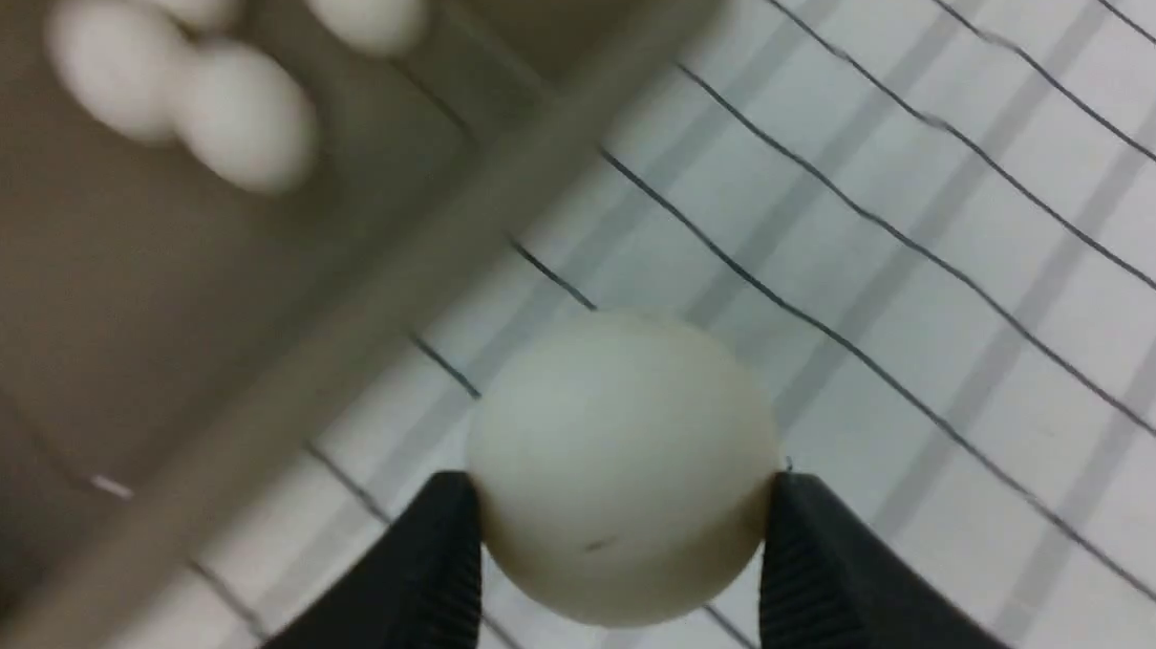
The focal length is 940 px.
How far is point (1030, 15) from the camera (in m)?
0.417
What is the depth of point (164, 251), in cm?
31.6
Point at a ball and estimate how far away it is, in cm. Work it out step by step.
Position in the image: (622, 447)
Endpoints: (585, 623), (653, 318)
Size in the image = sqrt((653 - 585)^2 + (623 - 318)^2) = 312 px
Actual size: about 4.0 cm
Depth = focal length * actual size / size in the image = 940 * 4.0 / 312 = 12.1 cm
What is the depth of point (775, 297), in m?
0.329
